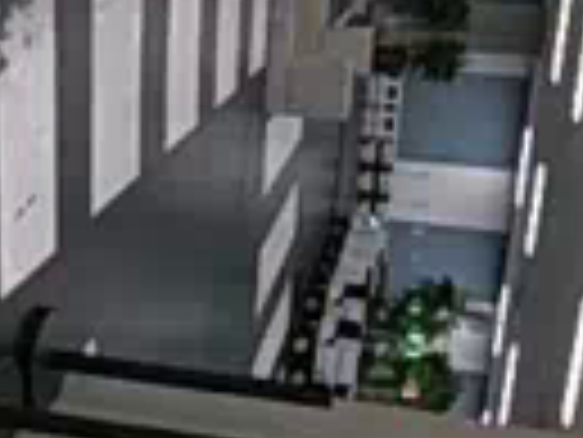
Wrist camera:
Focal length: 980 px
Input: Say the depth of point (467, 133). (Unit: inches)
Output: ~584.6 in.
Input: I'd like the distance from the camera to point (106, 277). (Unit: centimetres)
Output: ~353.8 cm.
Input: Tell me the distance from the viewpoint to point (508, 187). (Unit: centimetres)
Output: ~1485.3 cm.
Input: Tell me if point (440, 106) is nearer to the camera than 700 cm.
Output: No.
